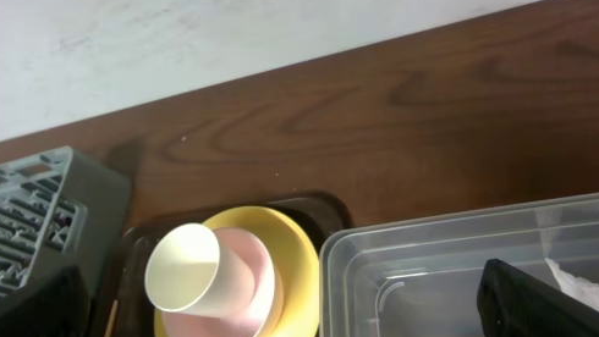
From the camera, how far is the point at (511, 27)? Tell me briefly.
From the lens, the point at (511, 27) is about 42.5 centimeters away.
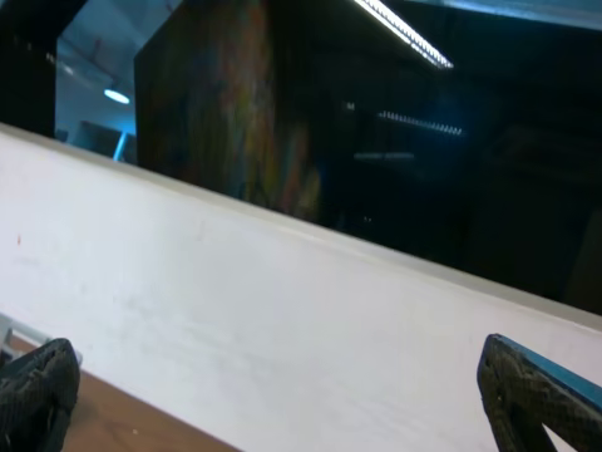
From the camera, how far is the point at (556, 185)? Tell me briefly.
From the lens, the point at (556, 185) is about 62.8 centimeters away.
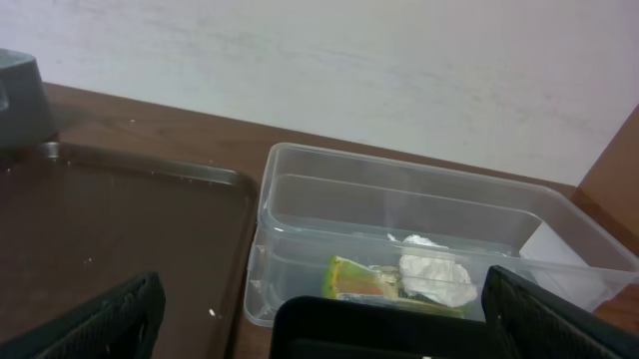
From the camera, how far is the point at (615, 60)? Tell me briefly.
From the lens, the point at (615, 60) is about 52.9 centimeters away.
